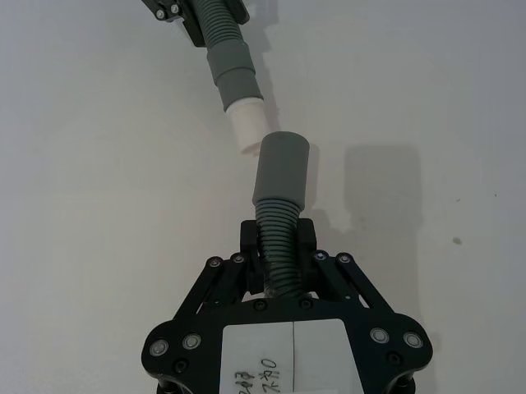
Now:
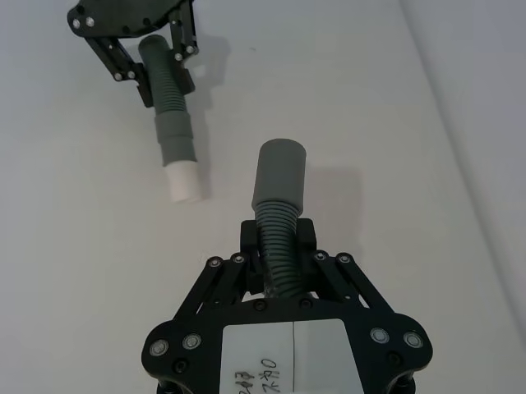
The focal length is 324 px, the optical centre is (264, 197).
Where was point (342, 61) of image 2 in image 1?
out of view
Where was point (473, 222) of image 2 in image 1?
out of view
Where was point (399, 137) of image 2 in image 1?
[471, 66]
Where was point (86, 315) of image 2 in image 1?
[129, 290]
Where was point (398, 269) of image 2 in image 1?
[487, 219]
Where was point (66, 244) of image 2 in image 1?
[103, 215]
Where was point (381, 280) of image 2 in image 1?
[468, 233]
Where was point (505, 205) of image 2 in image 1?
out of view
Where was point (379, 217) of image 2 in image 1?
[456, 160]
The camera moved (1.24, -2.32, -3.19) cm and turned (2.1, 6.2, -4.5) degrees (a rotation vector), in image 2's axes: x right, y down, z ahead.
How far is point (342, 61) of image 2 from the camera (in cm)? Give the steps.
In image 1: out of view, so can't triangulate
Estimated depth ≈ 31.4 cm
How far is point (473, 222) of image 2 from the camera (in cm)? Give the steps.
In image 1: out of view, so can't triangulate
Estimated depth ≈ 25.5 cm
